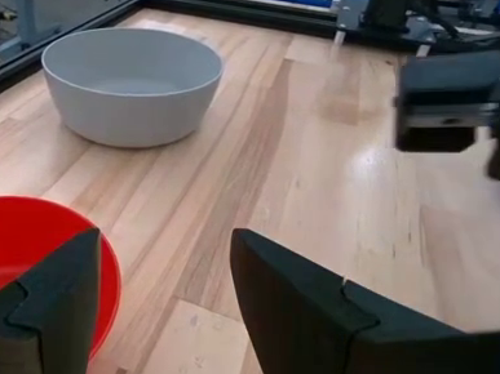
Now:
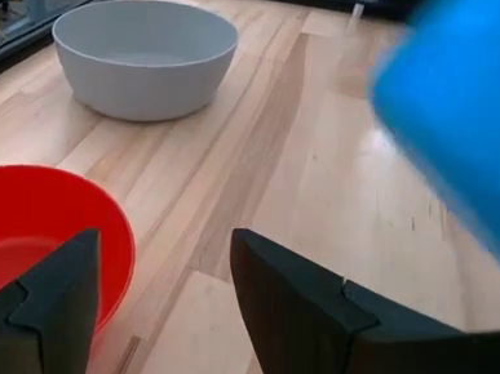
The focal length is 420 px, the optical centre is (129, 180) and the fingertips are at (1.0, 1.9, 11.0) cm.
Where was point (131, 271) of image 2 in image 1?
[118, 296]
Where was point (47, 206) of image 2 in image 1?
[33, 237]
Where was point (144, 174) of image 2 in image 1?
[131, 201]
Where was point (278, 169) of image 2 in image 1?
[262, 195]
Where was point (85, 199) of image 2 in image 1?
[71, 229]
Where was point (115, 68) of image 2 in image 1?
[103, 98]
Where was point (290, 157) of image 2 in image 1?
[274, 184]
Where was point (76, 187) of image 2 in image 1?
[61, 218]
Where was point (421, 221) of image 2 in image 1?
[402, 248]
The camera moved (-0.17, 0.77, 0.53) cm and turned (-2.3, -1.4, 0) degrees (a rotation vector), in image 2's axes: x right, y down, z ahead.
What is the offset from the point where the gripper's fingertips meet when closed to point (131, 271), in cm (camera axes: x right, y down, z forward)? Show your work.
Same point in image 1: (118, 296)
Lens distortion: small
With the camera's turn undone = (118, 296) rotated by (2.3, 1.4, 0) degrees = (128, 278)
Disparity in y = 278 - 271 = 7 px, too small to triangulate
Depth ~ 18.7 cm
Right of the camera = (x - centre x) * depth / focal length = (131 - 129) * 18.7 / 420 = 0.1 cm
Down from the camera = (y - centre y) * depth / focal length = (271 - 180) * 18.7 / 420 = 4.1 cm
From the fingertips = (right, down, depth) - fingertips = (0.1, 4.1, 18.7) - (1.0, 1.9, 11.0) = (-0.9, 2.2, 7.7) cm
Between the fingers? no
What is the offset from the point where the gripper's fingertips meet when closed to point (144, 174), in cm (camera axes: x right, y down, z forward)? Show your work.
Same point in image 1: (131, 201)
Lens distortion: small
With the camera's turn undone = (131, 201) rotated by (2.3, 1.4, 0) degrees = (141, 184)
Disparity in y = 184 - 174 = 10 px
Pixels from centre = 184 - 180 = 4 px
Depth = (focal length * move down - pixels from centre * move ahead) / disparity = (420 * 0.77 - 4 * 0.53) / 10 = (323.4 - 2.12) / 10 = 321.28 / 10 = 32.1 cm
Right of the camera = (x - centre x) * depth / focal length = (144 - 129) * 32.1 / 420 = 1.1 cm
Down from the camera = (y - centre y) * depth / focal length = (174 - 180) * 32.1 / 420 = -0.5 cm
From the fingertips = (right, down, depth) - fingertips = (1.1, -0.5, 32.1) - (1.0, 1.9, 11.0) = (0.1, -2.4, 21.1) cm
Between the fingers? no
